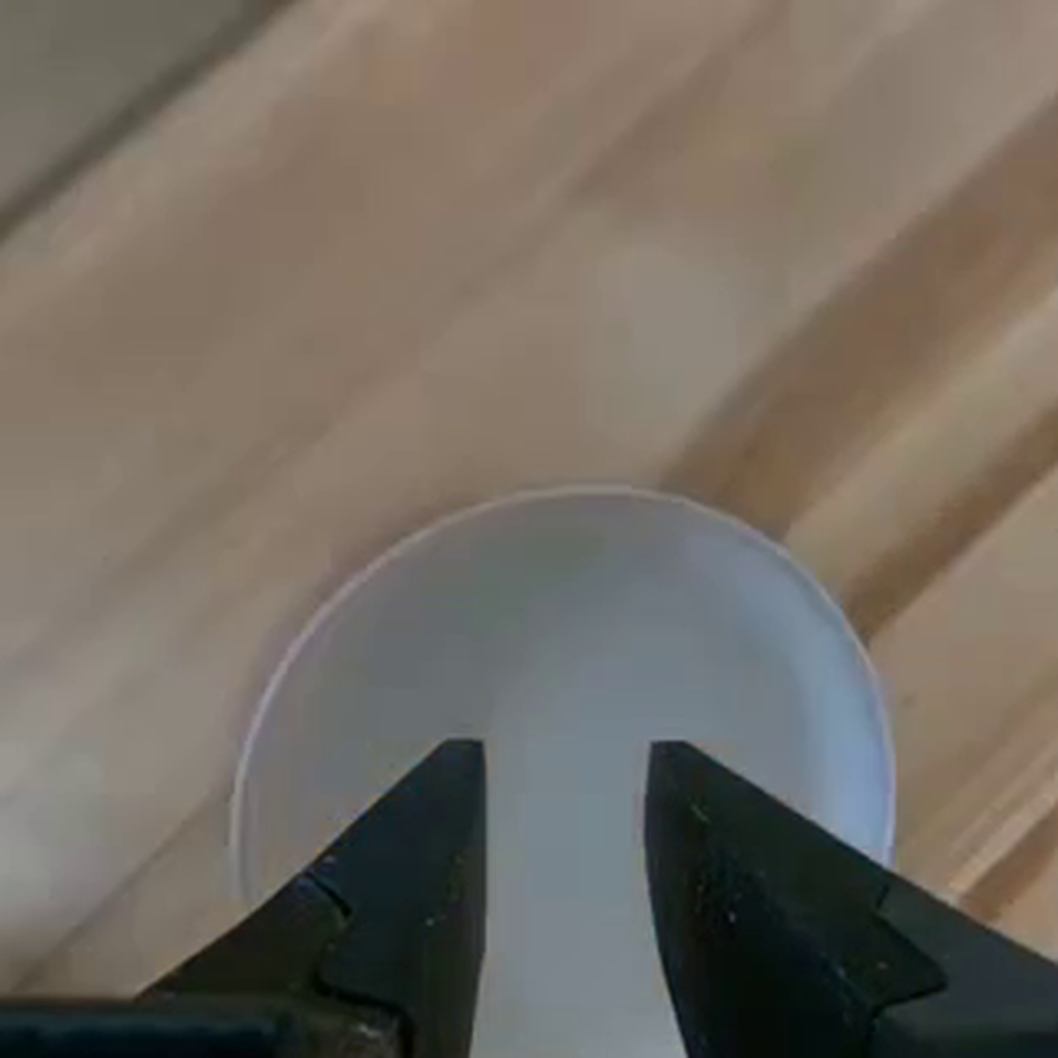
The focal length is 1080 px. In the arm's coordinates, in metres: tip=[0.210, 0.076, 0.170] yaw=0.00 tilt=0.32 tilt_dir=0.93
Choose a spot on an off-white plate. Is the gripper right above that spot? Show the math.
Off-white plate: pixel (553, 692)
Going straight down, the gripper lands at: (386, 615)
Offset right in the picture ≈ 0.047 m
Offset up in the picture ≈ -0.024 m
Picture right, in the arm's axes = (cos(yaw), sin(yaw)) = (cos(0.00), sin(0.00)) = (1.000, 0.000)
Picture up, in the arm's axes = (-sin(yaw), cos(yaw)) = (0.000, 1.000)
Move = offset right · picture right + offset up · picture up = 0.047 · (1.000, 0.000) + (-0.024) · (0.000, 1.000) = (0.047, -0.024) m
Target = tip + move = (0.210, 0.076) + (0.047, -0.024) = (0.257, 0.052) m
Distance to move = √(0.047² + (-0.024)²) = 0.053 m
Lined up (within 0.02 m)? 0.053 ≥ 0.02, so no
